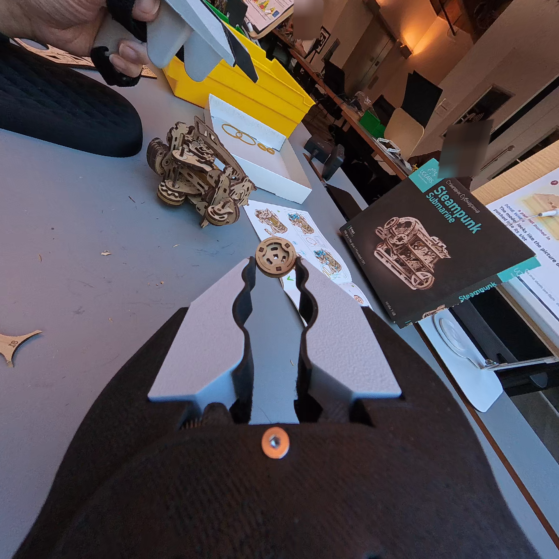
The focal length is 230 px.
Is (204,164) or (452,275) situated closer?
(204,164)

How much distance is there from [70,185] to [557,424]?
165.65 inches

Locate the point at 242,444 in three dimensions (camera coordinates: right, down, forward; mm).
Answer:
(-8, 35, 50)

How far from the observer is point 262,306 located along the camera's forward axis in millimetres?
241

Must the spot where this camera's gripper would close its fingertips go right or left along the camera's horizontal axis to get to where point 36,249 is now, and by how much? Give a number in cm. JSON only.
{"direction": "left", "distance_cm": 16.7}

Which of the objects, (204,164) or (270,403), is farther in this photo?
(204,164)

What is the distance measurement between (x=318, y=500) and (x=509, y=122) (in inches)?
208.73

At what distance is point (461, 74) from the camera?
3.89m

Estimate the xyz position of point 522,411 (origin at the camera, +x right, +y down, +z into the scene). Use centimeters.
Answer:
(232.1, 125.9, 224.1)

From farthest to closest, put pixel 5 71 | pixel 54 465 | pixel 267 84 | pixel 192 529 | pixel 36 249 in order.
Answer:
pixel 267 84 → pixel 5 71 → pixel 36 249 → pixel 54 465 → pixel 192 529

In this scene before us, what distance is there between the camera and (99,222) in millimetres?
199

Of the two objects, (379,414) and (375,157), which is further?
(375,157)

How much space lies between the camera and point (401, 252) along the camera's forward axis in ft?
1.16

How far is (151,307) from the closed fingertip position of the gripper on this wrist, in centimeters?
10.7

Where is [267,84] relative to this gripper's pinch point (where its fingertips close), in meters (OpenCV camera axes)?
(-0.022, -0.357, 0.292)

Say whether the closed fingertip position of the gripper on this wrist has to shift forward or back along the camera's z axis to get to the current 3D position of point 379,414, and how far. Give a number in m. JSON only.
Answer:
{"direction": "back", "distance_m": 0.094}

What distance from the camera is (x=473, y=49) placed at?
3759 mm

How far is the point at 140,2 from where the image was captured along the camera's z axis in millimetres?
177

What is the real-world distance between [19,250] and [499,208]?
526 millimetres

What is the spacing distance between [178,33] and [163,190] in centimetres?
12.3

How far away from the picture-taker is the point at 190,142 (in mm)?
231

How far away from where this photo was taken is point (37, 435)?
116 mm

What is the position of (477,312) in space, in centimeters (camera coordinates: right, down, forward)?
(88.1, 14.7, 104.6)

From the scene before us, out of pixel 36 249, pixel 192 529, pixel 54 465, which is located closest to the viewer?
pixel 192 529

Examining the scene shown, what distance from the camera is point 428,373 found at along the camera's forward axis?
6.9 centimetres

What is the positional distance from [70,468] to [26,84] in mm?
333

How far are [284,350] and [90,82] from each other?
1.220 ft
